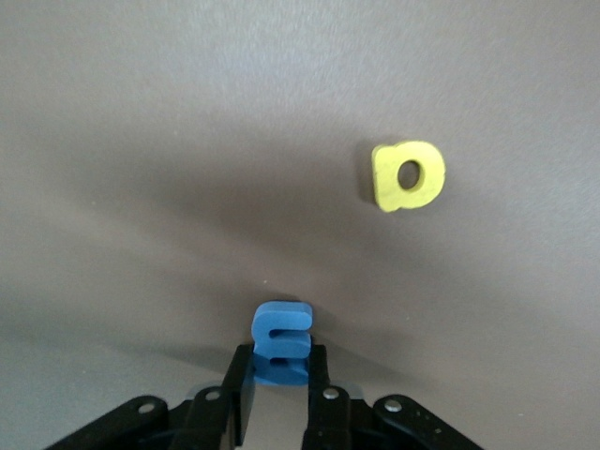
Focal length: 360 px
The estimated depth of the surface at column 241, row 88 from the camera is 5.0 inches.
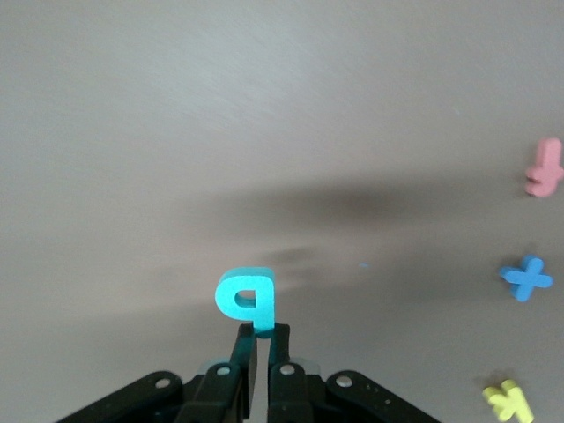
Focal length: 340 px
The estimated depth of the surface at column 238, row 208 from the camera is 8.5 inches.
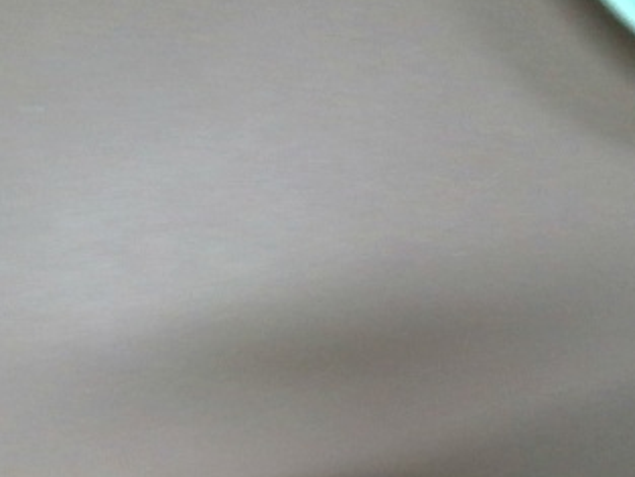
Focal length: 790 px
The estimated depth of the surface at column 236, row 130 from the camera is 9.7 inches.
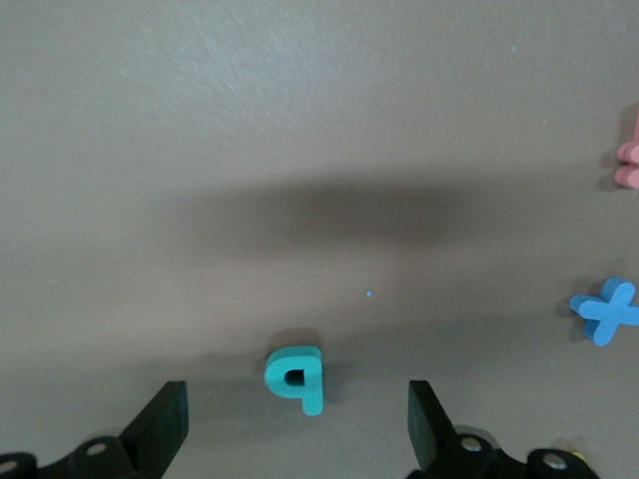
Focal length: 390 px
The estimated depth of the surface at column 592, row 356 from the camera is 6.9 inches.
